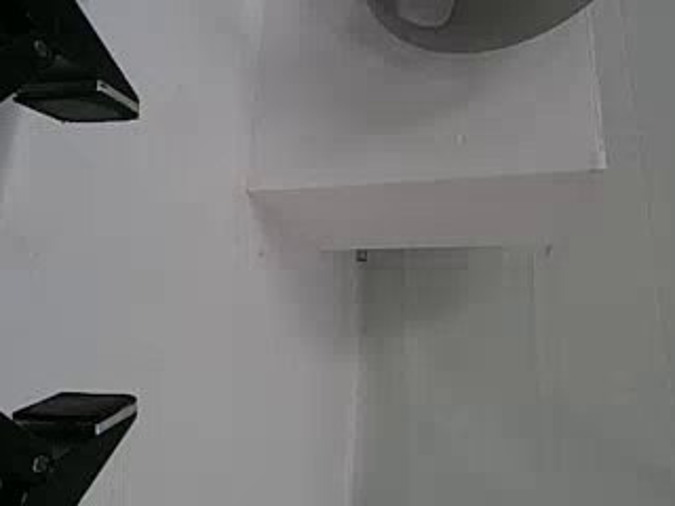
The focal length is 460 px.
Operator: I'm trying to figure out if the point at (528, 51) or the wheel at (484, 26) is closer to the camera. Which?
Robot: The wheel at (484, 26)
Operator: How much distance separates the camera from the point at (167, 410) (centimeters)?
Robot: 42.3 centimeters
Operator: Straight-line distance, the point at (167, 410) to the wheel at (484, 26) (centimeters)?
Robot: 46.7 centimeters
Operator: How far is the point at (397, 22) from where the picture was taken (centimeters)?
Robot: 47.1 centimeters
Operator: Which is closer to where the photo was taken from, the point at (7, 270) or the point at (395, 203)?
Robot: The point at (7, 270)
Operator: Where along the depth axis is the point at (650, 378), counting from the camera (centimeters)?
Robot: 87.3 centimeters
